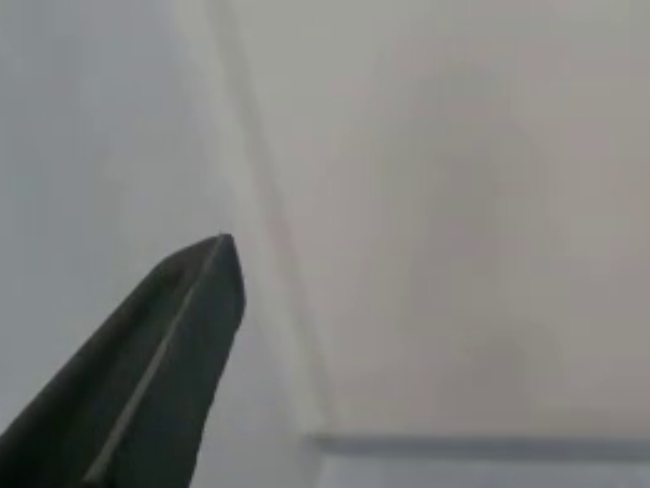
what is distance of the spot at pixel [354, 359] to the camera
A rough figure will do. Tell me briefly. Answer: About 81 cm.
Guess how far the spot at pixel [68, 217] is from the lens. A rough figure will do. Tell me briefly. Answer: I'd estimate 51 cm.
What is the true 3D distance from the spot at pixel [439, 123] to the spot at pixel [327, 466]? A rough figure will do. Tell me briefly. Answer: roughly 51 cm
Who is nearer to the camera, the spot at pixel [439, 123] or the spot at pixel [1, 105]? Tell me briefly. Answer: The nearer one is the spot at pixel [1, 105].
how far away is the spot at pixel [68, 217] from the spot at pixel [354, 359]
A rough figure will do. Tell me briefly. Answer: The distance is about 37 cm.
